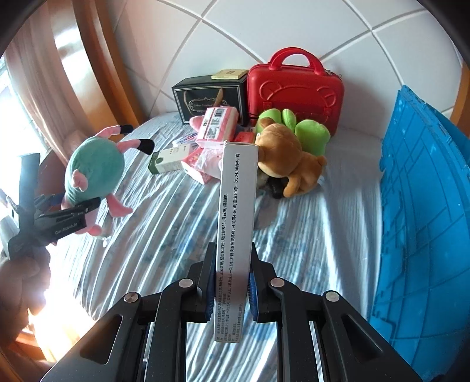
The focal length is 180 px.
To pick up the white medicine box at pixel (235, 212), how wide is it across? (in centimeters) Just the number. 1.7
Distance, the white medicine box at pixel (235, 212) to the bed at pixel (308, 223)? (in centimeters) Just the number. 33.5
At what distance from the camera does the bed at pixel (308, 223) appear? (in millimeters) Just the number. 374
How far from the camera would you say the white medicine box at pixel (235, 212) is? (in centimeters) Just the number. 8.9
